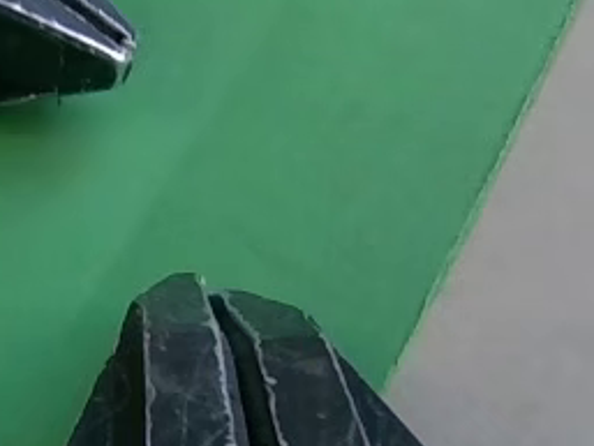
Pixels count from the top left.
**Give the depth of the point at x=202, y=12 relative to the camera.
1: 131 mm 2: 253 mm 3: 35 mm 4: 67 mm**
1

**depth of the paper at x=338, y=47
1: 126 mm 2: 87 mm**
1

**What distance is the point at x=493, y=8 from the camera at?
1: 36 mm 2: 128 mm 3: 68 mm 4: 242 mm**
2

